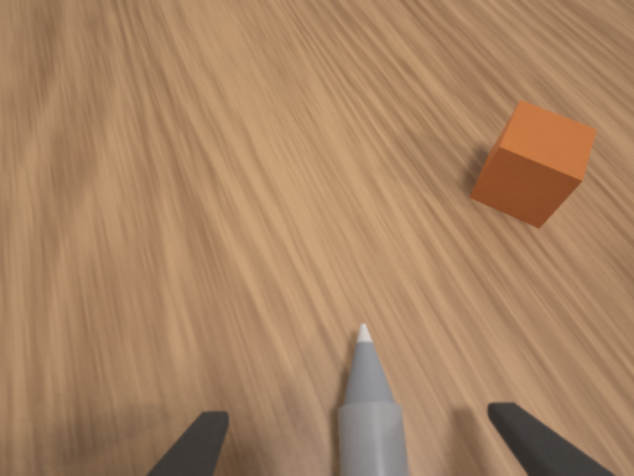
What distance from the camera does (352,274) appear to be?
14.4 cm

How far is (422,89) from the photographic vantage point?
198 mm

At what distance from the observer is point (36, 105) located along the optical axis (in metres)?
0.176

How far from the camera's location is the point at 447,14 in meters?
0.233

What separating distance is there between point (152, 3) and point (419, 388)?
22.0 centimetres

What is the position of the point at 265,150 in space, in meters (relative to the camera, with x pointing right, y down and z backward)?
(-0.020, -0.035, -0.171)

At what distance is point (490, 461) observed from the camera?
0.383ft

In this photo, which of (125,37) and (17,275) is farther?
(125,37)

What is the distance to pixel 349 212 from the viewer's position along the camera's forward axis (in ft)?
0.518

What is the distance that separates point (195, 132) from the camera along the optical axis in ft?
0.572

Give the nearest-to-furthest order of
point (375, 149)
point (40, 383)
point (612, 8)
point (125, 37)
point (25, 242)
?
point (40, 383), point (25, 242), point (375, 149), point (125, 37), point (612, 8)

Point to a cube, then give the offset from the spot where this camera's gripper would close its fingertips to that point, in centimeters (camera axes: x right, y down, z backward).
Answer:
(534, 164), offset (6.1, -6.7, -3.5)

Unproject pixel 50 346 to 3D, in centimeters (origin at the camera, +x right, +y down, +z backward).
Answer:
(-7.7, 3.1, -12.5)

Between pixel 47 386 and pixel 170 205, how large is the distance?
67 millimetres

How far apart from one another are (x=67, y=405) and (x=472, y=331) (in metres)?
0.119

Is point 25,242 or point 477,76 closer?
point 25,242

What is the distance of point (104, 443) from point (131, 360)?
2.2 cm

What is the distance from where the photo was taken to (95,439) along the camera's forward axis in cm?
11.3
